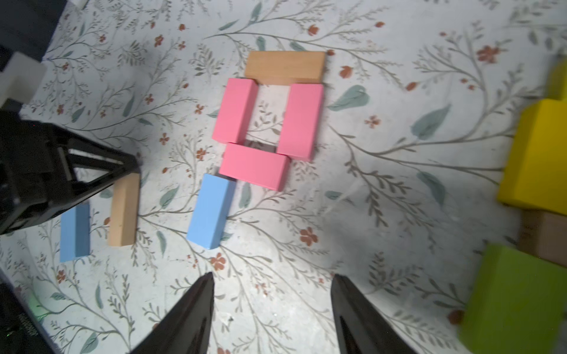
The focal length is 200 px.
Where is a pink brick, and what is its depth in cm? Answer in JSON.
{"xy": [260, 167], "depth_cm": 17.2}
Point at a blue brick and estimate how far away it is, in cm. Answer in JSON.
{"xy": [217, 188], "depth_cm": 18.3}
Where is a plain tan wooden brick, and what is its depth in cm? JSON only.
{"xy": [127, 186], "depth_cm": 22.2}
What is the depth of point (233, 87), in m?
0.20
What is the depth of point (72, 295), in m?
0.24
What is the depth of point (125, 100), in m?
0.27
